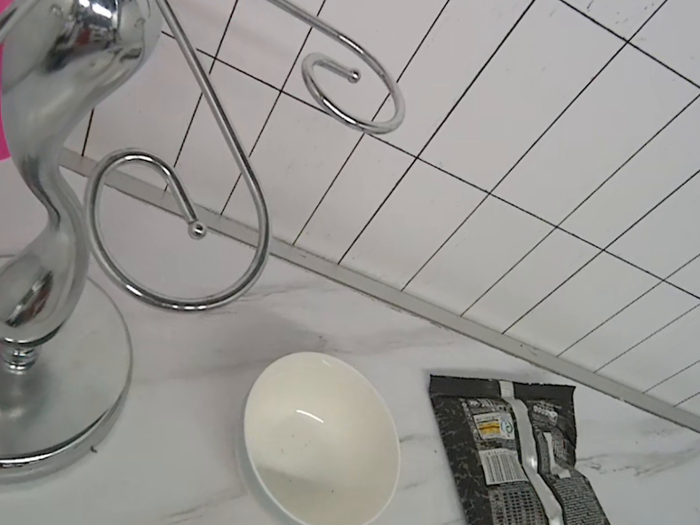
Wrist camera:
Q1. The small white bowl width? Round it.
A1. about 5 inches

Q2. which is deeper the small white bowl or the chrome stand near x=5, y=371
A2. the small white bowl

